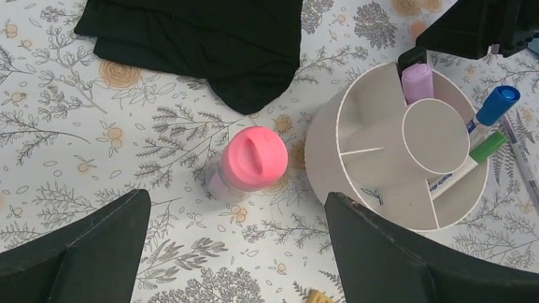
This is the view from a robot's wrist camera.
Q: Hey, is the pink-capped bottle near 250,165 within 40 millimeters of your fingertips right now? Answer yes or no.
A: No
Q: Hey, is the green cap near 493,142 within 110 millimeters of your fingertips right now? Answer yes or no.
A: No
